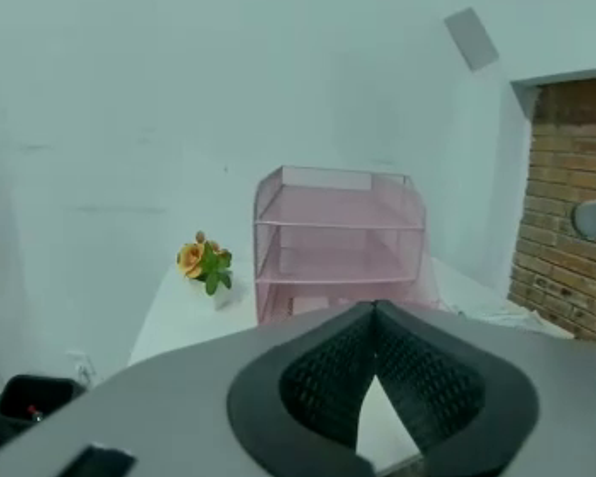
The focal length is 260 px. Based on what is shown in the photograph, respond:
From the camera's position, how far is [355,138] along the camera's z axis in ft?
2.238

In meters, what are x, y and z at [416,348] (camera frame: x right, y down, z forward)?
(0.038, 0.039, 0.080)

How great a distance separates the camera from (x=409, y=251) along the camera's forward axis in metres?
0.373

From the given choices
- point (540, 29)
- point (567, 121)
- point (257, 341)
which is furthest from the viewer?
point (567, 121)

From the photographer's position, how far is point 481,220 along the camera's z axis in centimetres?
73.0

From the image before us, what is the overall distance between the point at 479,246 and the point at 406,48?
726 millimetres

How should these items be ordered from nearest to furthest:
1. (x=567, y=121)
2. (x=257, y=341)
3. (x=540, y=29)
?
(x=257, y=341), (x=540, y=29), (x=567, y=121)

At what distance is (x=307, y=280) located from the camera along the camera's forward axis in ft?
1.133

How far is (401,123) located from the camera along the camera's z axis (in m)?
0.687

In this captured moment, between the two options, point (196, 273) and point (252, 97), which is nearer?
point (196, 273)

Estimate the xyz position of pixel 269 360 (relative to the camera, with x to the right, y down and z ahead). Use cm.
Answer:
(-0.9, 3.6, 7.7)

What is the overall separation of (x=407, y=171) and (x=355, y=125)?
23.4 cm

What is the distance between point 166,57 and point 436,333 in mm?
752

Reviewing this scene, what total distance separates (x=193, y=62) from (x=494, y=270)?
1.180 metres

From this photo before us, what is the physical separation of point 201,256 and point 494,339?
0.476m

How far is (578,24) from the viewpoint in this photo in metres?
0.271

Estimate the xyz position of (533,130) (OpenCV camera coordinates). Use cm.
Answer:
(84.2, -36.8, 61.5)

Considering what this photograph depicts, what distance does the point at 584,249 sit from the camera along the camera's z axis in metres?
0.502

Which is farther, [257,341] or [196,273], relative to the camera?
[196,273]

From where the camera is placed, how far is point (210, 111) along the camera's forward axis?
23.63 inches

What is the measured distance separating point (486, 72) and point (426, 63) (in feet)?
0.775

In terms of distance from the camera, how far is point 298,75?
60.1cm
